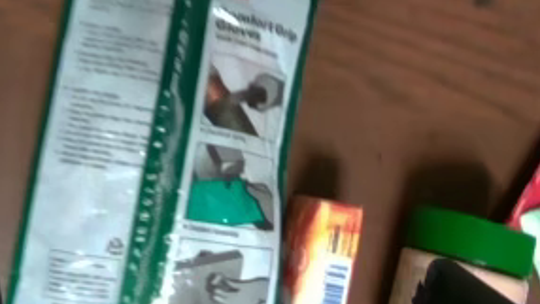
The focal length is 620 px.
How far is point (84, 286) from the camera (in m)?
0.297
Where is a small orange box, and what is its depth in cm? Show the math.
Location: (323, 219)
Edge pixels: (286, 270), (349, 280)
Size in the image = sqrt((349 - 286)^2 + (280 - 270)^2) = 64 px
Actual size ≈ 3.2 cm
Distance = focal length * actual size / size in the image = 620 * 3.2 / 64 = 31.0 cm
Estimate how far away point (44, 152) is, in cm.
30.3
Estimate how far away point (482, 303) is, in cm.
7.6
